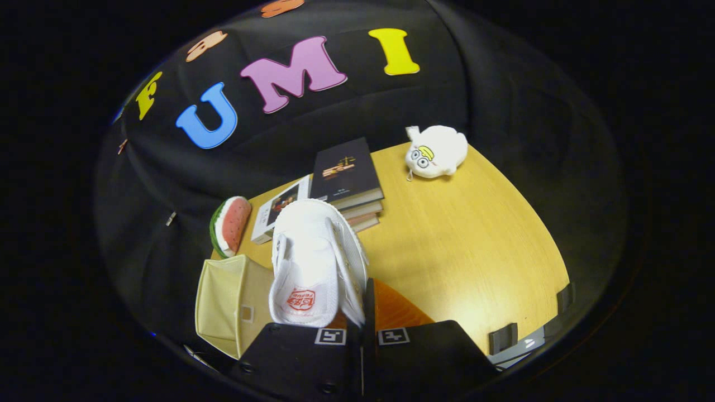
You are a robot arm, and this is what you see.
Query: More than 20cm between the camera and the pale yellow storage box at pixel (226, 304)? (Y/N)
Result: Y
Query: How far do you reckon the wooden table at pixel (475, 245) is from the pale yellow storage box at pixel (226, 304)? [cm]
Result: 63.9cm
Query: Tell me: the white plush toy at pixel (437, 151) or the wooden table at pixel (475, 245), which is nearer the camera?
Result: the wooden table
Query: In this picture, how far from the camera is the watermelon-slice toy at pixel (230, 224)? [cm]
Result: 54.8cm
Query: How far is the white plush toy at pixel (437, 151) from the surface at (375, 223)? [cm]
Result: 27.4cm
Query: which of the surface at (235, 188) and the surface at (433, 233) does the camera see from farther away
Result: the surface at (235, 188)
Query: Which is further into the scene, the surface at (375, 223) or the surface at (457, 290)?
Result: the surface at (375, 223)
